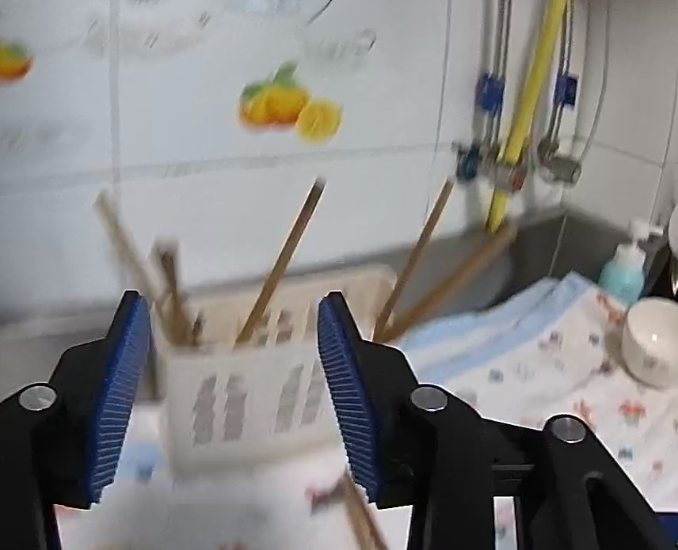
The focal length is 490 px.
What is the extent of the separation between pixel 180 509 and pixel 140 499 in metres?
0.032

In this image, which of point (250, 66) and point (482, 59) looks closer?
point (250, 66)

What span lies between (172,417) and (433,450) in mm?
286

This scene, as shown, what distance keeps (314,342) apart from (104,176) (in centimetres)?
19.3

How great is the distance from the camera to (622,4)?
53.3cm

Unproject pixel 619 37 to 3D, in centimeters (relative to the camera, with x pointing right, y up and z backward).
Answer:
(42.5, 30.3, -55.9)

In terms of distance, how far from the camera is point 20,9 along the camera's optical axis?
0.232 metres

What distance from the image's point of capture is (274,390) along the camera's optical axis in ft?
1.109

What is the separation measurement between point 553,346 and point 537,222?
180 mm

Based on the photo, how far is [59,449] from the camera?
68 millimetres

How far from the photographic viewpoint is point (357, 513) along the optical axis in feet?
1.158

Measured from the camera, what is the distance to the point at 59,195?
310 millimetres

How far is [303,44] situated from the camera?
36.5 centimetres

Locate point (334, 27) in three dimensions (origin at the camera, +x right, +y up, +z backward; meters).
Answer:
(0.003, 0.205, -0.373)

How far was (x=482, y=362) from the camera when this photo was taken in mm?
545

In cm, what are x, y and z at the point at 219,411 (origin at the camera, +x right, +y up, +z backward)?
(-7.9, -9.8, -32.9)

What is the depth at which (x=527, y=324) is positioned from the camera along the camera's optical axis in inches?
23.97

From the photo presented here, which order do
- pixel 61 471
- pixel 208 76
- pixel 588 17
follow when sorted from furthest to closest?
1. pixel 588 17
2. pixel 208 76
3. pixel 61 471

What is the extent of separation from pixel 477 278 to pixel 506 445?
1.831ft

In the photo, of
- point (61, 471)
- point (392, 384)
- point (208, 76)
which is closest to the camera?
point (61, 471)

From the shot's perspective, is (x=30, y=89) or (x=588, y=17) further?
(x=588, y=17)

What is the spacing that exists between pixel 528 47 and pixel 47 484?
623 millimetres

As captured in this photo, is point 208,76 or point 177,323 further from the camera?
point 208,76
